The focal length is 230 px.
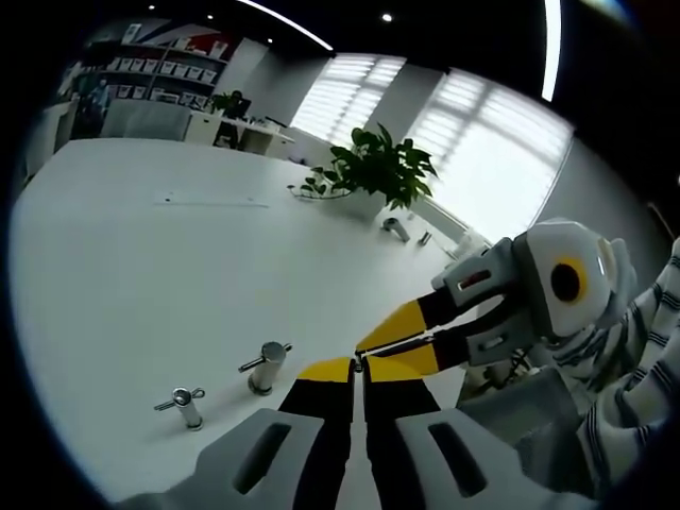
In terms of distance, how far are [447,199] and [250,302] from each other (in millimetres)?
2424

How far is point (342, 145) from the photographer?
115.15 inches

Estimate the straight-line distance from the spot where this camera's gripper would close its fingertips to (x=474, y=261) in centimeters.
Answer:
9.9

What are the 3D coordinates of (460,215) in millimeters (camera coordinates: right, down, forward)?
(1149, -489, 2211)

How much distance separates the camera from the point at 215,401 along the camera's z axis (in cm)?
14.0

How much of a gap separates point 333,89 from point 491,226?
314.3 cm

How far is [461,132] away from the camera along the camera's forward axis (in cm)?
206.1

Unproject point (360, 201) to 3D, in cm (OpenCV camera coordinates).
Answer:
(2.3, -21.1, 78.5)

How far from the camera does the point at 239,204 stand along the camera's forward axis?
456 millimetres

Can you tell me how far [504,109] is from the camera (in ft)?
5.612

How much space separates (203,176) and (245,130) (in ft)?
11.295

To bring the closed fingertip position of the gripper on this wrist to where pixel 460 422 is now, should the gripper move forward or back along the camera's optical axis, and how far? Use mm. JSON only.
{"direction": "back", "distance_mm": 66}

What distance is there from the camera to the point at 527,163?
5.596 ft

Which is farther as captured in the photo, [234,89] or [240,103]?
[234,89]

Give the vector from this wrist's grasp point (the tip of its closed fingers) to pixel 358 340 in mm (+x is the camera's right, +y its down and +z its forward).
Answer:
(3, 54, 188)

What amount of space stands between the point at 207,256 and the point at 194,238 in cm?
4.9

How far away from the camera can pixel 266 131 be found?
2583 mm

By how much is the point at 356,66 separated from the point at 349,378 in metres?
4.079

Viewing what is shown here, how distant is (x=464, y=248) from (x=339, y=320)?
1306 mm

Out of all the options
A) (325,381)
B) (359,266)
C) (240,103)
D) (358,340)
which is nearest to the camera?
(325,381)

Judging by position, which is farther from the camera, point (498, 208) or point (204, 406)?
point (498, 208)

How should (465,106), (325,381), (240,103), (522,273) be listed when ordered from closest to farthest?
1. (325,381)
2. (522,273)
3. (465,106)
4. (240,103)

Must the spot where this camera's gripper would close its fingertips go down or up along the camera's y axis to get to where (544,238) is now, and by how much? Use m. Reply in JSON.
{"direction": "up", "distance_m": 0.072}

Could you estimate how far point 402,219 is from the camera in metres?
1.263

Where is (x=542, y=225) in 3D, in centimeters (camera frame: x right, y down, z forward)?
(11.7, -2.2, 10.3)

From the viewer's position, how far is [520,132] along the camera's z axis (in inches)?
65.84

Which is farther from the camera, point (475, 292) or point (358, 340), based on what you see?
point (358, 340)
